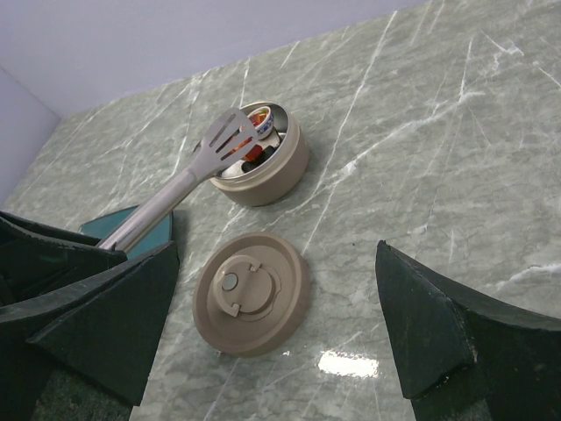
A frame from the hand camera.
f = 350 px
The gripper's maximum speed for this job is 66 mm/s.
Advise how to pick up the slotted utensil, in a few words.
Grip it by the handle.

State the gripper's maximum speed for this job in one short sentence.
The gripper's maximum speed is 66 mm/s.

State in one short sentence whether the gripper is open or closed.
The gripper is open.

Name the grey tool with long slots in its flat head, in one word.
Spatula

